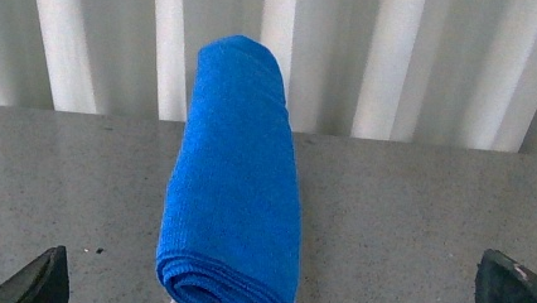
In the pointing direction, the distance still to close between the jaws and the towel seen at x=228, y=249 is 0.17 metres.
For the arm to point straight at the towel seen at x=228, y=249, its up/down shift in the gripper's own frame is 0.14 metres down.
